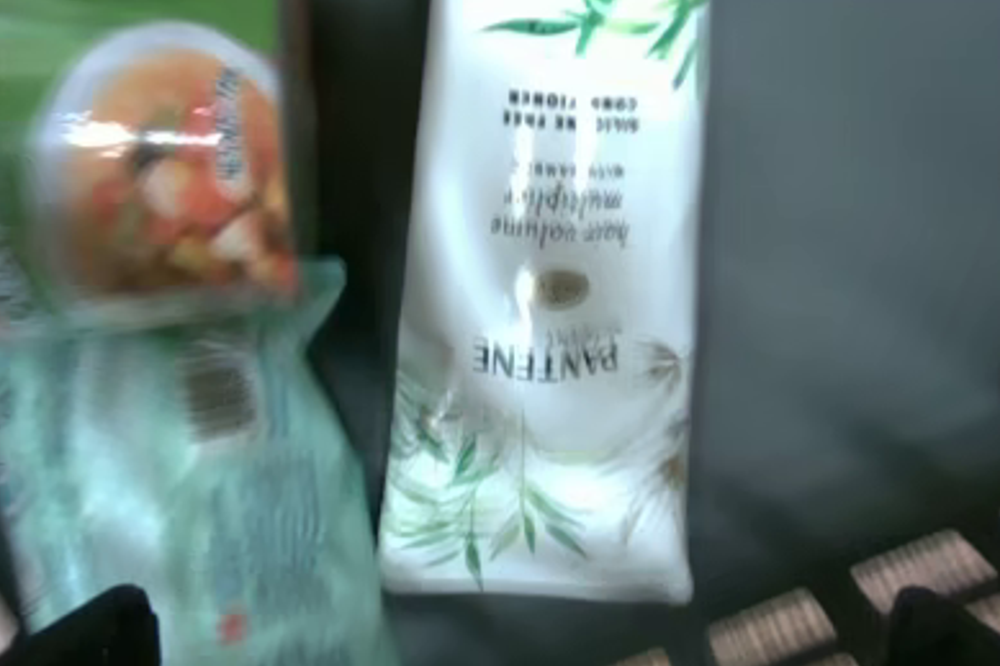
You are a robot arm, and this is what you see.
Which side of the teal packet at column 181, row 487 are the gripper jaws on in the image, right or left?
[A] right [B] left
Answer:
A
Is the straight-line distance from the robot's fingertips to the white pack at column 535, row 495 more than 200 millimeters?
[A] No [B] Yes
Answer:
A
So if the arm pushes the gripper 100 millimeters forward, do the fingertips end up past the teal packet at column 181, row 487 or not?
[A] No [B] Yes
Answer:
B
